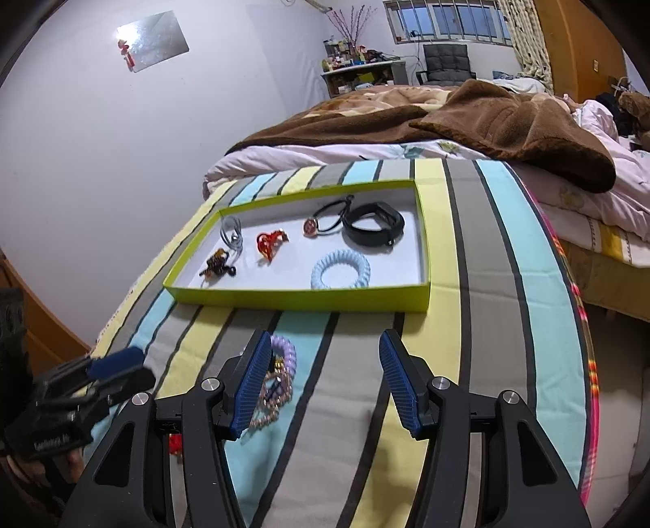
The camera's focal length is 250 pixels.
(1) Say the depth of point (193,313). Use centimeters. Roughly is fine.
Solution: About 25 cm
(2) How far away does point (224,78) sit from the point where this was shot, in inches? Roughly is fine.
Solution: About 45 in
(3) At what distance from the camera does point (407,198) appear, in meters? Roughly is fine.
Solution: About 0.26 m
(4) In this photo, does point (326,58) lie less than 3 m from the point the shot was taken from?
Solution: Yes
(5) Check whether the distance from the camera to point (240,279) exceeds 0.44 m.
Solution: No
